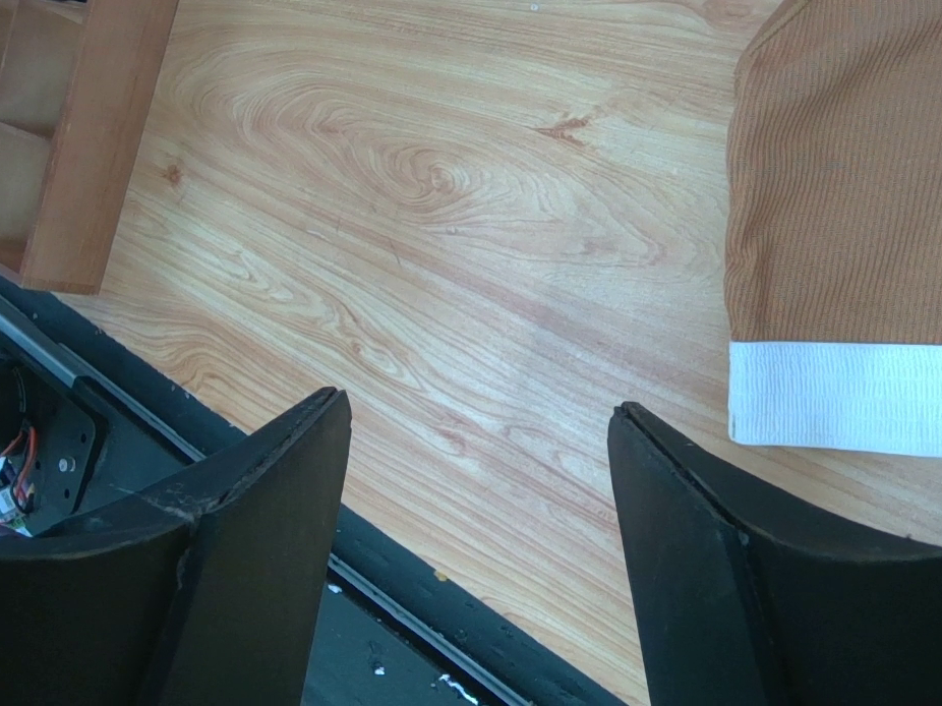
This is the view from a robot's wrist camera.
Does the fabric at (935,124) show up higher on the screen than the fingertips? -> Yes.
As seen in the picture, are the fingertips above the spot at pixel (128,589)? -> Yes.
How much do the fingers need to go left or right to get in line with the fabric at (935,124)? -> 5.8 inches to the right.
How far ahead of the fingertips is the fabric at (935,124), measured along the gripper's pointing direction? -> Approx. 4.0 inches.
